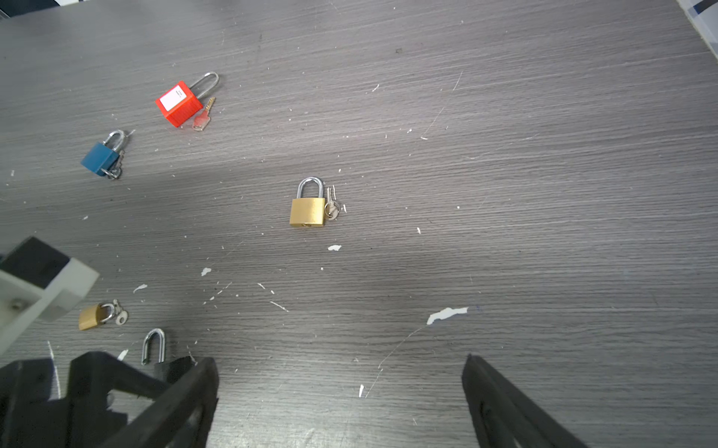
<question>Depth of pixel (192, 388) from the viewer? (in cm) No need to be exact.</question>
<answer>8</answer>
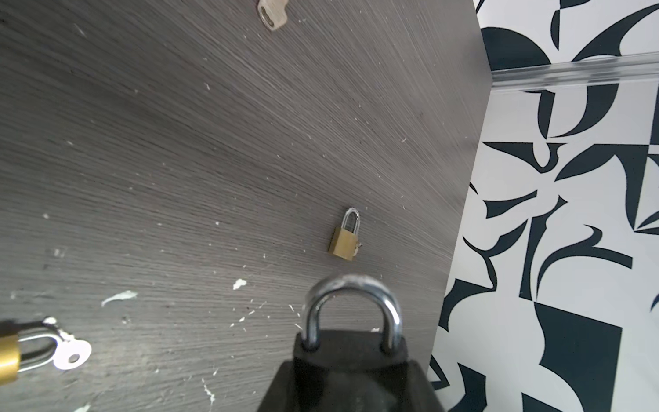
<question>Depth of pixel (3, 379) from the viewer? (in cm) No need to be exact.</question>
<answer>14</answer>
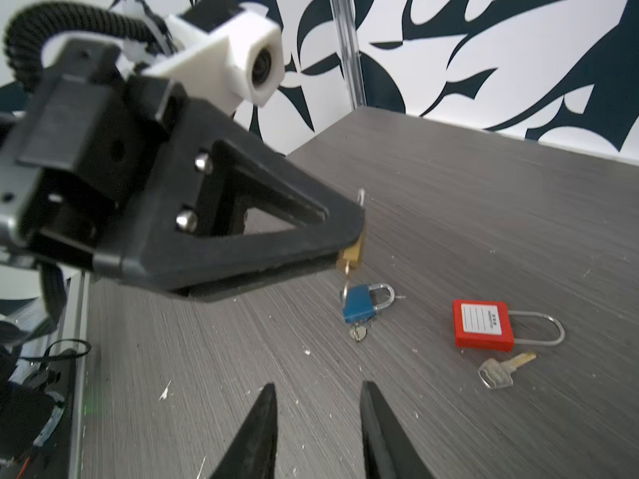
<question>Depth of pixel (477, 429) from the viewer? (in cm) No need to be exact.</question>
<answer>21</answer>
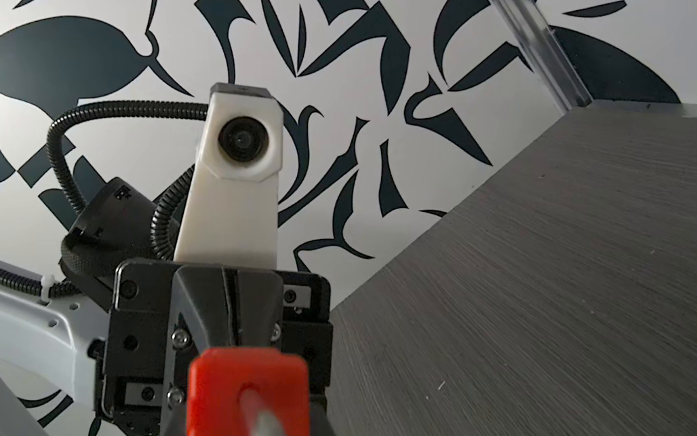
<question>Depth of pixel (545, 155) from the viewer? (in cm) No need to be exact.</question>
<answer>68</answer>
